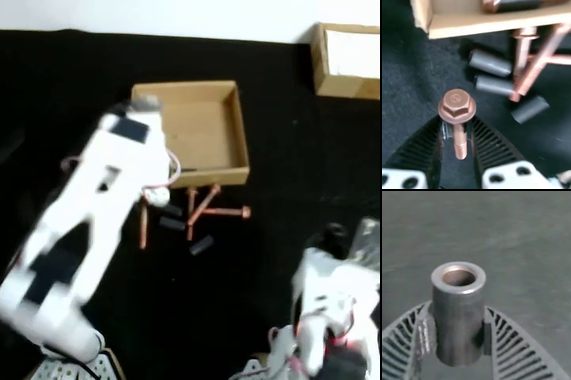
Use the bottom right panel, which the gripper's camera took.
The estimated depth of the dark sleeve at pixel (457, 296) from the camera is 11.5cm.
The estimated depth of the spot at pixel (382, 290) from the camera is 26.5cm.
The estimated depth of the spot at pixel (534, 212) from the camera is 30.0cm.
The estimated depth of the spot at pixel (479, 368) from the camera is 23.6cm.
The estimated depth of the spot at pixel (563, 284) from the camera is 26.4cm.
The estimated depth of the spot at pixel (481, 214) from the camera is 30.0cm.
